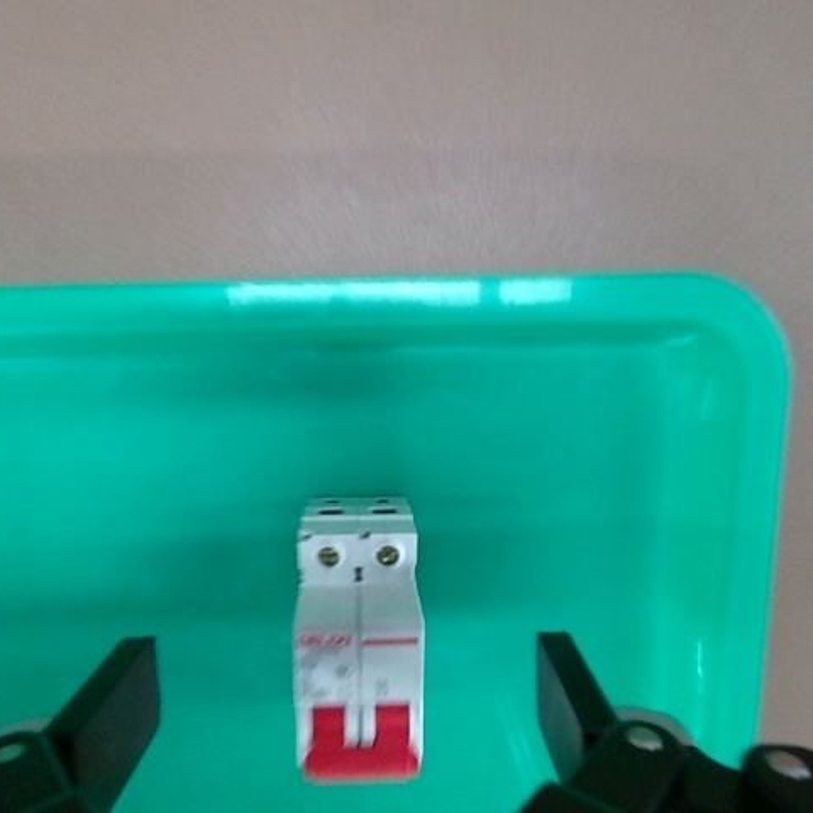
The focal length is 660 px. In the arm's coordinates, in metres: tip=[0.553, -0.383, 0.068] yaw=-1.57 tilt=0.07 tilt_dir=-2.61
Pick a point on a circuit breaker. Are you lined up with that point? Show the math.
Circuit breaker: pixel (358, 636)
Where the gripper would land: (347, 621)
Error right in the picture ≈ 0.003 m
Error up in the picture ≈ -0.003 m
Picture right, in the arm's axes = (cos(yaw), sin(yaw)) = (cos(-1.57), sin(-1.57)) = (0.001, -1.000)
Picture up, in the arm's axes = (-sin(yaw), cos(yaw)) = (1.000, 0.001)
Move = error right · picture right + error up · picture up = 0.003 · (0.001, -1.000) + (-0.003) · (1.000, 0.001) = (-0.003, -0.003) m
Target = tip + move = (0.553, -0.383) + (-0.003, -0.003) = (0.550, -0.386) m
Distance to move = √((-0.003)² + (-0.003)²) = 0.004 m
Lined up (within 0.02 m)? 0.004 < 0.02, so yes
